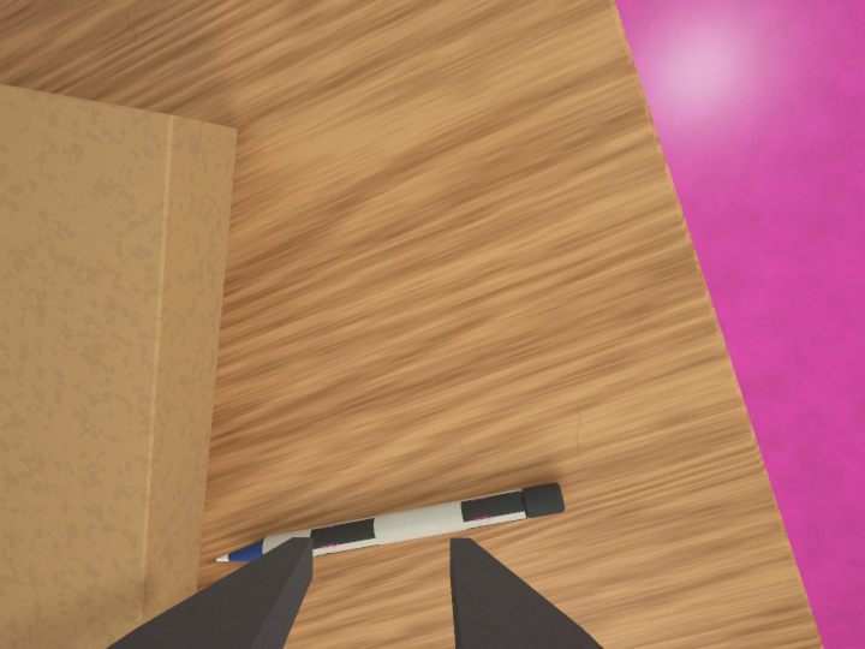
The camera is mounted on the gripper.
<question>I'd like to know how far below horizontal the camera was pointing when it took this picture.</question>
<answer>75 deg</answer>
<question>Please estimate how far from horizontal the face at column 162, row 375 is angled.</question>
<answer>89 deg</answer>
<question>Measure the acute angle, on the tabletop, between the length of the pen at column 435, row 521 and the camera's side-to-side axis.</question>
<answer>16 deg</answer>
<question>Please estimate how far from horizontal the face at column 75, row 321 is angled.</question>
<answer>0 deg</answer>
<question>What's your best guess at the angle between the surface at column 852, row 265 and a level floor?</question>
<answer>0 deg</answer>
